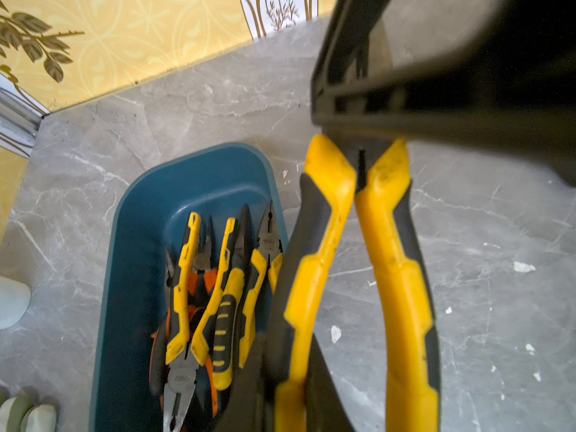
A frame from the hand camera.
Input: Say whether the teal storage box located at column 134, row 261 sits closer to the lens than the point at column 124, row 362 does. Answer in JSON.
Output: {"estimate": false}
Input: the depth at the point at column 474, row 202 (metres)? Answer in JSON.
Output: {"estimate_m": 0.24}
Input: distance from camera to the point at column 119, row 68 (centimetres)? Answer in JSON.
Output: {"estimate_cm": 42}
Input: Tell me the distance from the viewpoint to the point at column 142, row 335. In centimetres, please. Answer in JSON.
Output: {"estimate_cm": 22}
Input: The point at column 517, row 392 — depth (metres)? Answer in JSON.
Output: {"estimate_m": 0.19}
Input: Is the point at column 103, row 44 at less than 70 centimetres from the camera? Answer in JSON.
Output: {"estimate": true}
